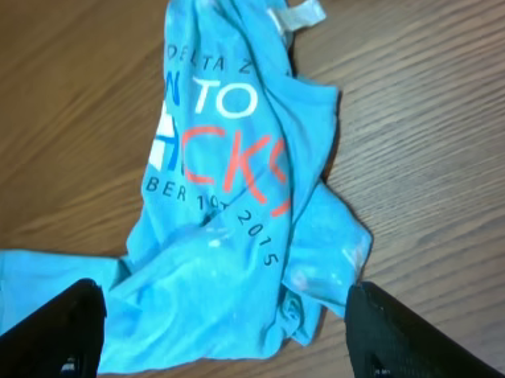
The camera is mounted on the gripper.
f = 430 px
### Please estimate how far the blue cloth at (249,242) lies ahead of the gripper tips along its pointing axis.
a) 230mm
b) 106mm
a)

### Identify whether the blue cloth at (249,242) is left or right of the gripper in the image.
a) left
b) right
b)

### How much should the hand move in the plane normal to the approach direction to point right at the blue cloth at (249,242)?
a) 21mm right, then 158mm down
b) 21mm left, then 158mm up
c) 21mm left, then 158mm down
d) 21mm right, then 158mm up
a)

